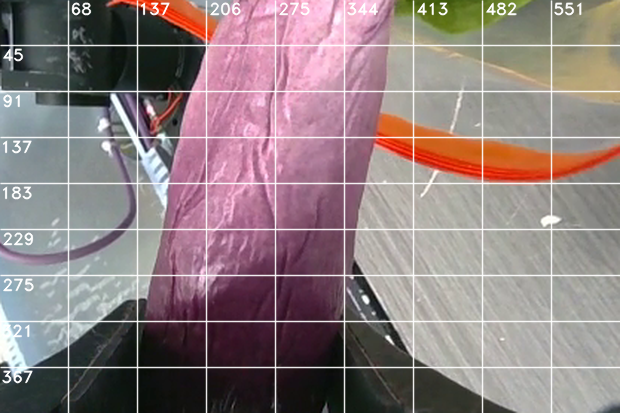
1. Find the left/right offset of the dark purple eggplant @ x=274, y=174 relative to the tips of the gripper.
0.8 cm to the right.
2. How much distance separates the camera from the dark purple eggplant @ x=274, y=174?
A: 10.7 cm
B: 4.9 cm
A
